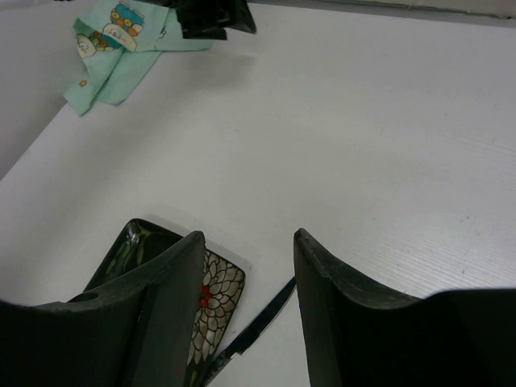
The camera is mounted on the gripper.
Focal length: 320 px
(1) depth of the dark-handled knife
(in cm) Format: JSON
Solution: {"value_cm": 34.1}
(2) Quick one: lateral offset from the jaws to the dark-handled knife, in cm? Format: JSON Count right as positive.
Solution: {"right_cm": -1.1}
